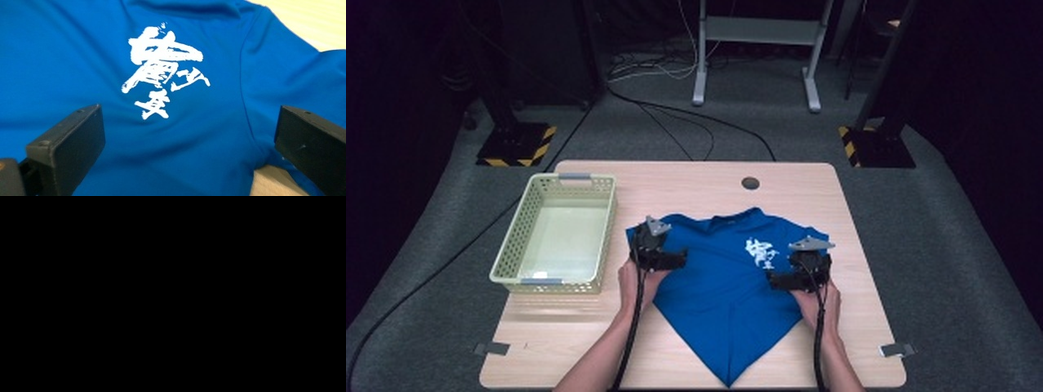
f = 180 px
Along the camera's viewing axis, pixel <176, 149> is 12 centimetres out.
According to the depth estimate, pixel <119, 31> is 16 centimetres from the camera.
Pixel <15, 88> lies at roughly 13 centimetres from the camera.
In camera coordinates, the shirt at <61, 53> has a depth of 15 centimetres.
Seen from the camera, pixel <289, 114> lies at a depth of 8 centimetres.
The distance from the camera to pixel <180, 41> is 16 centimetres.
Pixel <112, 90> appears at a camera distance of 14 centimetres.
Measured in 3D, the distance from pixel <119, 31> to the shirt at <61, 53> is 5 centimetres.
